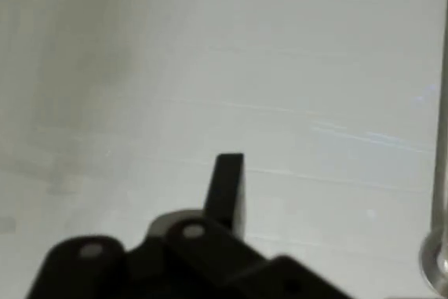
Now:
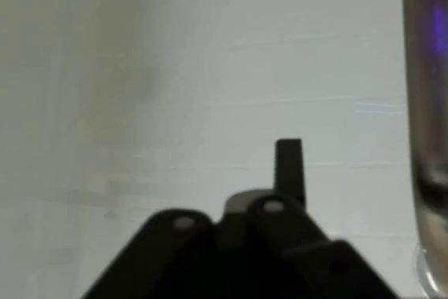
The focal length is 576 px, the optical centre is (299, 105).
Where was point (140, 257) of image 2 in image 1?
on the gripper
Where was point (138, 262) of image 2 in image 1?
on the gripper
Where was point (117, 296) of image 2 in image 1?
on the gripper
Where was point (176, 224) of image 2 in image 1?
on the gripper
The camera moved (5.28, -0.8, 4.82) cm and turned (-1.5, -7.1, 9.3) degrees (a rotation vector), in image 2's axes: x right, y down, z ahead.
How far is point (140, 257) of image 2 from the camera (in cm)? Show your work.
Same point in image 1: it moves with the camera, so can't triangulate
Estimated depth ≈ 10.7 cm
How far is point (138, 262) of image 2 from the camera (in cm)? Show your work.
Same point in image 1: it moves with the camera, so can't triangulate
Estimated depth ≈ 10.6 cm
